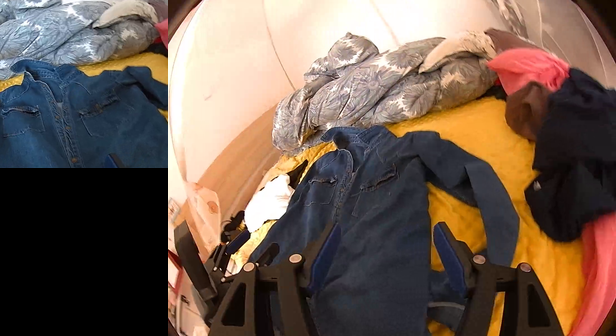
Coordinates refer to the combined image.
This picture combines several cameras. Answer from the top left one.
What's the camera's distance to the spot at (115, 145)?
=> 24.2 centimetres
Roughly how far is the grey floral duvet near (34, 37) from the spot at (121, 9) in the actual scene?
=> 40.6 centimetres
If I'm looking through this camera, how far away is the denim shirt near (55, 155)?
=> 22.8 centimetres
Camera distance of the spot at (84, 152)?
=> 24.7 centimetres
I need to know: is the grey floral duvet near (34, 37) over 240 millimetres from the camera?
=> yes
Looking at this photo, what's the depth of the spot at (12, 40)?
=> 49.7 centimetres
